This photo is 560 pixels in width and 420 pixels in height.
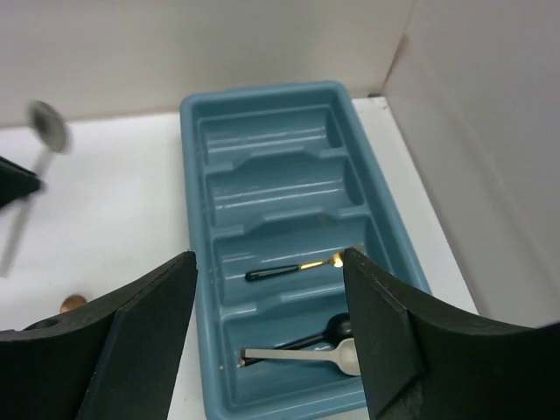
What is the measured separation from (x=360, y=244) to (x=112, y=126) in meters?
0.523

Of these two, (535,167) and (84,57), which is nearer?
(535,167)

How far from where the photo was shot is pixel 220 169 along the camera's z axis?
1.868 feet

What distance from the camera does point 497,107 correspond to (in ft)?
1.526

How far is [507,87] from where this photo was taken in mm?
445

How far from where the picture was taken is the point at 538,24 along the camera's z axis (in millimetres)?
392

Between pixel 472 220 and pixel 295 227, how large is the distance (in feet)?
0.923

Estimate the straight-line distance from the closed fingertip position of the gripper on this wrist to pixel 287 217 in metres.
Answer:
0.359

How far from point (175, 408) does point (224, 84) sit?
0.553m

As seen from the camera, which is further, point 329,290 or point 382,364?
point 329,290

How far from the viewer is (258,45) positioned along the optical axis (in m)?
0.614

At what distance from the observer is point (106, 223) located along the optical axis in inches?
22.42

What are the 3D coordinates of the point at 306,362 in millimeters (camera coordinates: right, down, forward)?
(34, 205, 471)

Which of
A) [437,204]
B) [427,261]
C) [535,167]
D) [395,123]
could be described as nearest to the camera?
[535,167]

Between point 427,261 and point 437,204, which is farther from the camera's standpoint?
point 437,204

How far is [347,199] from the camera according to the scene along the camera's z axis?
1.968 feet

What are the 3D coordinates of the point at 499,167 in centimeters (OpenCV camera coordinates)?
(30.3, -6.3, 47.7)

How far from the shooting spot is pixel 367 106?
73.8cm

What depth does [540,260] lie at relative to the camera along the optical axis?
1.425 ft

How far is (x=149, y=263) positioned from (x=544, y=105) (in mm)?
571

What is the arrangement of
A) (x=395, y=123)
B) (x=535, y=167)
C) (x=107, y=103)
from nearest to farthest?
(x=535, y=167)
(x=107, y=103)
(x=395, y=123)

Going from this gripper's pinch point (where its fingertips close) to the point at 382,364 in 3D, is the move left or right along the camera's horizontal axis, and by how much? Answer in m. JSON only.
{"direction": "right", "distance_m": 0.032}

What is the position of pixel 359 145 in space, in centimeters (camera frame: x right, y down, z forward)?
(12.6, -10.9, 56.3)

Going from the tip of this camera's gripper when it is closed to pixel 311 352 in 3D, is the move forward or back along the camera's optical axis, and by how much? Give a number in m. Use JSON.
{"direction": "forward", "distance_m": 0.307}

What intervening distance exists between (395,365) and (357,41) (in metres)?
0.677

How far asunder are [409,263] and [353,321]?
0.365 metres

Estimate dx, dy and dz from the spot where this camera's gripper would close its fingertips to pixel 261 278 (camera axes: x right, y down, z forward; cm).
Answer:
(-2.6, 8.1, 37.8)
